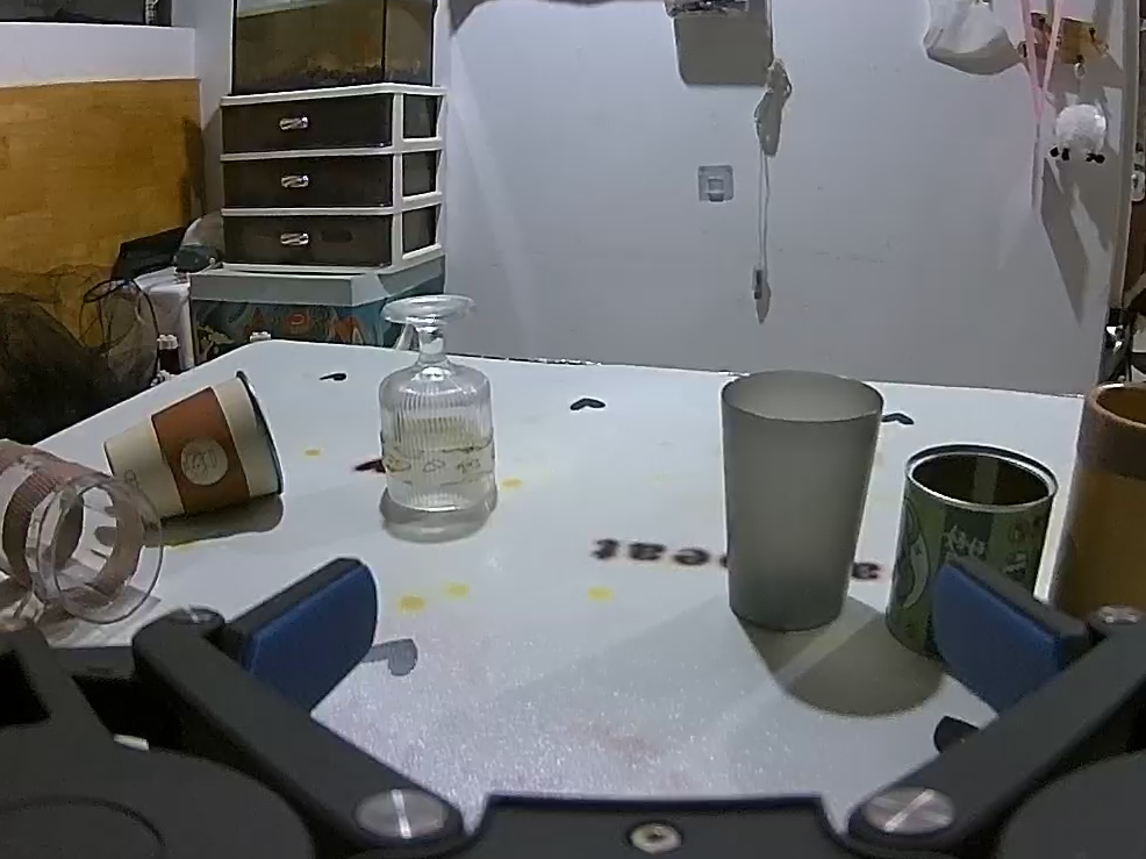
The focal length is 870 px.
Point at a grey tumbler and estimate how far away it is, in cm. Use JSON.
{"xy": [795, 434], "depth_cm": 36.8}
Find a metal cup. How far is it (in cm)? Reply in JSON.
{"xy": [989, 512], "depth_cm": 34.8}
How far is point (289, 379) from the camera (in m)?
0.769
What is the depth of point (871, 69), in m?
1.261
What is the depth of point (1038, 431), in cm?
65.4
